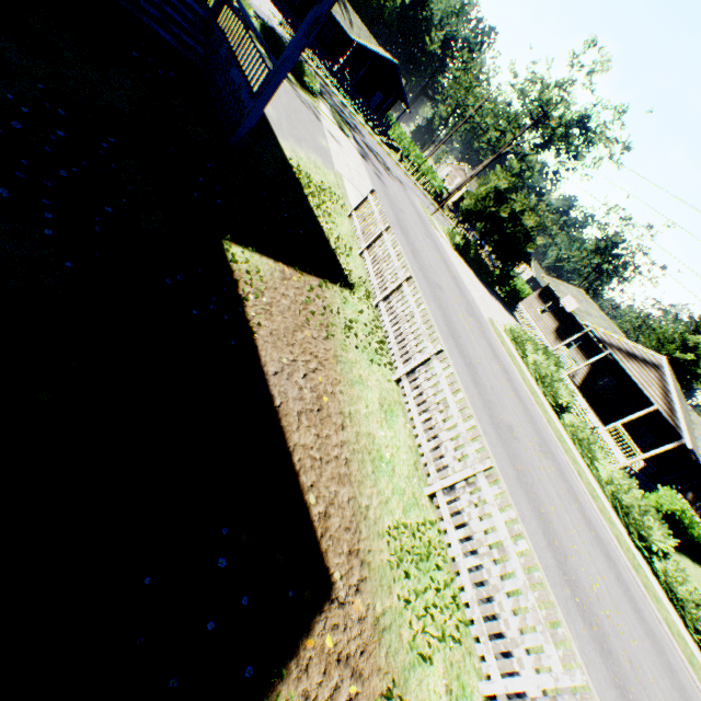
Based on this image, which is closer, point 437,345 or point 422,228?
point 437,345

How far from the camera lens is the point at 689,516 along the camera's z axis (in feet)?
68.3

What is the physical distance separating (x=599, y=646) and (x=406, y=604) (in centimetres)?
660

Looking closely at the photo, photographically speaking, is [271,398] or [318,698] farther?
[271,398]

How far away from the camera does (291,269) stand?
7.29m

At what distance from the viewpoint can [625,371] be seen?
1033 inches

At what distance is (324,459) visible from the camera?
4.83 m

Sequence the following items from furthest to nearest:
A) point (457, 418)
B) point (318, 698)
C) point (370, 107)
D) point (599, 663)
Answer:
point (370, 107), point (599, 663), point (457, 418), point (318, 698)

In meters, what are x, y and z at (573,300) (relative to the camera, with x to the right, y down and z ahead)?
(21.36, -4.78, 33.59)

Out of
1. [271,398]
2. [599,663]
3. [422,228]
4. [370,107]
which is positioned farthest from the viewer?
[370,107]

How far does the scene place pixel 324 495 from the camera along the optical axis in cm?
446

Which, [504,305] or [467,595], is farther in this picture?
[504,305]

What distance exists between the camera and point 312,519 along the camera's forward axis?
4121 mm

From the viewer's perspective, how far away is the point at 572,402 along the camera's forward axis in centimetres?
2055

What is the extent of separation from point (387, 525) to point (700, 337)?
49.2 metres

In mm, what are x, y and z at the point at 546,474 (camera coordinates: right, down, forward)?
(6755, 4295, 12109)

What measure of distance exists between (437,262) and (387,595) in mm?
19532

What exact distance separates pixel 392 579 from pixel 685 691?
1227cm

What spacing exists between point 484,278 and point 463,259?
16.4 ft

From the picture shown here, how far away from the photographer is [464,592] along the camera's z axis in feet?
16.8

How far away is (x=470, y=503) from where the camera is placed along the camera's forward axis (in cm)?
557

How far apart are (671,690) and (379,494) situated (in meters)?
11.1

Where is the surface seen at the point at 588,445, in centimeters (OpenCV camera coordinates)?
(1247, 496, 1834)
